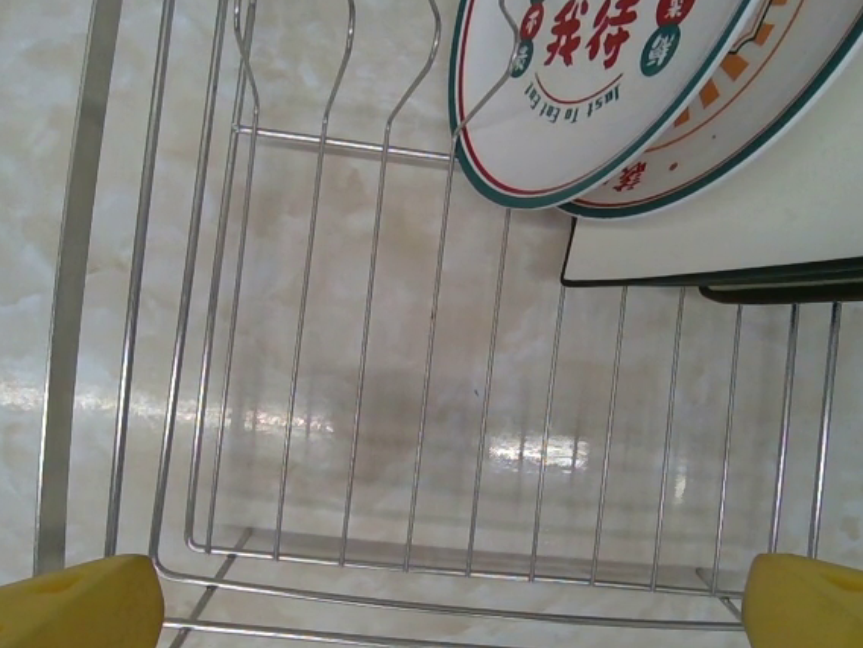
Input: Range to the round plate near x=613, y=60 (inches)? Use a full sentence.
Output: In this image, the depth of the round plate near x=613, y=60 is roughly 8.3 in.
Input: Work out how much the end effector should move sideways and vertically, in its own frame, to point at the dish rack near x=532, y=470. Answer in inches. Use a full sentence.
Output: The in-plane displacement from the gripper axis to the dish rack near x=532, y=470 amounts to 1.7 in right and 4.4 in down.
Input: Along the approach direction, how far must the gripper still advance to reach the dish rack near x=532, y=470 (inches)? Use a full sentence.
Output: Counting only the direction the gripper points, the dish rack is ahead of the jaw tips by 7.2 in.
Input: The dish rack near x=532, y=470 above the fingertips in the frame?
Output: Yes.
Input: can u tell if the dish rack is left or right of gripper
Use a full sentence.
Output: To reach the dish rack, the hand has to go right.
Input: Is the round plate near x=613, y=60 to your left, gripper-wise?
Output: No
